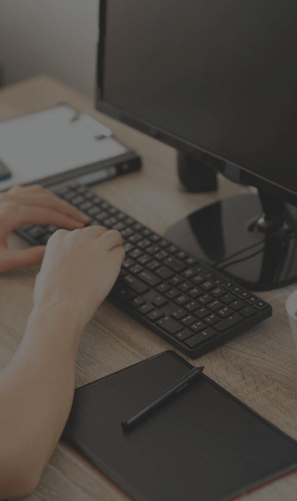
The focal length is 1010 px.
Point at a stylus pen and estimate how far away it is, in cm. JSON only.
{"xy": [163, 396], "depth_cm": 124.0}
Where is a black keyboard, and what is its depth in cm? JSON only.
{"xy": [165, 281], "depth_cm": 142.4}
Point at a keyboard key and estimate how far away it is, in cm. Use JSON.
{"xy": [201, 337], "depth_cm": 132.3}
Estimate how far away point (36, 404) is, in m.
1.182
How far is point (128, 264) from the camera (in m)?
1.467
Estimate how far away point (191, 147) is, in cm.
151.6
